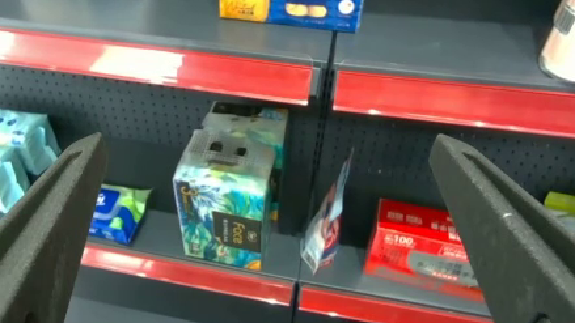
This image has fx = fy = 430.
Input: How long is the teal box at (223, 171) at its longest point? I need it in centimeters.
Output: Looks like 21.0cm.
Input: In the actual world, the teal box at (223, 171) is how far from the red box at (415, 249)? I need it in centimeters.
Output: Best guess: 31.2cm.
Input: Let's figure out how wide the teal box at (223, 171) is. I need it in centimeters.
Output: I'd say 13.9cm.
Input: What's the z-distance of the red box at (415, 249) from the camera? I need it in centimeters.
Output: I'd estimate 64.7cm.
Input: What's the range from the camera to the teal box at (223, 171)? I need it in centimeters.
Output: It's 61.4cm away.
